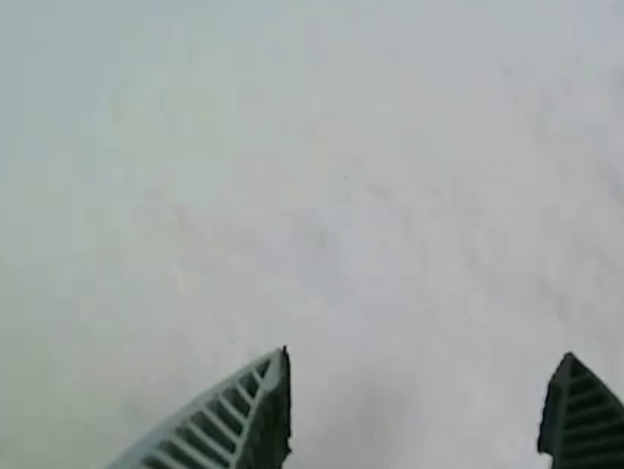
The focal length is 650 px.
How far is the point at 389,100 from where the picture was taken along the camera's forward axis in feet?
0.747

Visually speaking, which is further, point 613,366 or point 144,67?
point 144,67

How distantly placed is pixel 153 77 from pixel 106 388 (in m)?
0.124

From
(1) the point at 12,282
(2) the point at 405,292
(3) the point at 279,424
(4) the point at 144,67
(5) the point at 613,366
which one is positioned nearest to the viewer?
(3) the point at 279,424

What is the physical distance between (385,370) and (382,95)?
100mm

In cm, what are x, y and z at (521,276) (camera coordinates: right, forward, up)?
(5.9, 18.4, -1.2)

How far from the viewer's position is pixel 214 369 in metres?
0.189

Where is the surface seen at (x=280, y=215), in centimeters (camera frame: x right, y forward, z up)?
(-1.0, 21.2, 0.6)

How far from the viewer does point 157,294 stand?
0.206 metres

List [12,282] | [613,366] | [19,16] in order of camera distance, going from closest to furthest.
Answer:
[613,366], [12,282], [19,16]

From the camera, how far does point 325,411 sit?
0.176m

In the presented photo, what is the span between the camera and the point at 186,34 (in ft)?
0.879

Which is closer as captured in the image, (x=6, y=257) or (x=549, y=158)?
(x=549, y=158)

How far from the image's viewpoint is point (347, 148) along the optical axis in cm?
22.1

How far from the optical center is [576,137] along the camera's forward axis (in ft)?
0.668

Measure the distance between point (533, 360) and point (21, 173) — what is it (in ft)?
0.623

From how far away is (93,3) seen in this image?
29.1 cm

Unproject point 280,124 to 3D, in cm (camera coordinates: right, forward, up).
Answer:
(-1.1, 23.3, 3.9)

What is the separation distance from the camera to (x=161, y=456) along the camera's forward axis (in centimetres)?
9.4

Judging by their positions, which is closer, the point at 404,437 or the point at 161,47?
the point at 404,437

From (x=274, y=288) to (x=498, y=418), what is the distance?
0.244 feet

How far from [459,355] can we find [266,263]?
0.214 ft

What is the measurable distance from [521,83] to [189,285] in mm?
128
